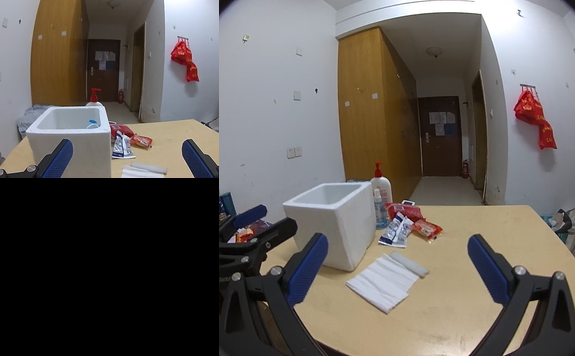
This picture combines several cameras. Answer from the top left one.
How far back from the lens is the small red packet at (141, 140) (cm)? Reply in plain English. The distance from the camera to the small red packet at (141, 140) is 44.4 centimeters.
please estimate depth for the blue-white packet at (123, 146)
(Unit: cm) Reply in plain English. The camera sees the blue-white packet at (123, 146) at a depth of 41.5 centimeters.
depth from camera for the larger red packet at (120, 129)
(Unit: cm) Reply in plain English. Seen from the camera, the larger red packet at (120, 129) lies at a depth of 48.5 centimeters.
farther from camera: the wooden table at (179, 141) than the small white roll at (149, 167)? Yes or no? yes
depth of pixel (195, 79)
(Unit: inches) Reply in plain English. Pixel (195, 79) lies at roughly 64.6 inches from the camera.
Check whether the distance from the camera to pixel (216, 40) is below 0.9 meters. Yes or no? no
